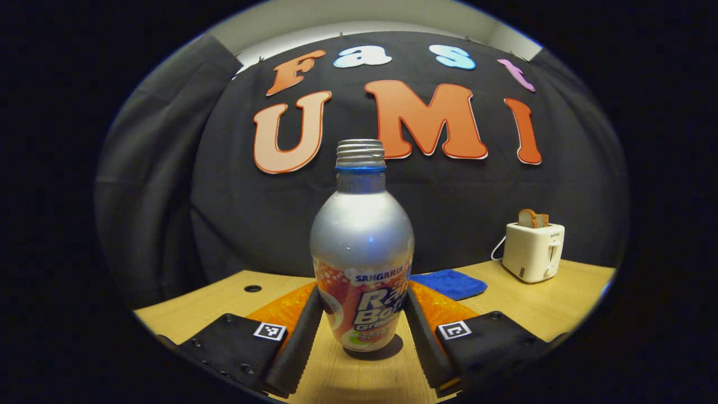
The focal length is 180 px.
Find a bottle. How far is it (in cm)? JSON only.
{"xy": [362, 232], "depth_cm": 8.6}
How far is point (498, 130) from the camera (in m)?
0.423
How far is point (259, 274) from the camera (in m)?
0.498
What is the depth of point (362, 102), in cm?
47.5
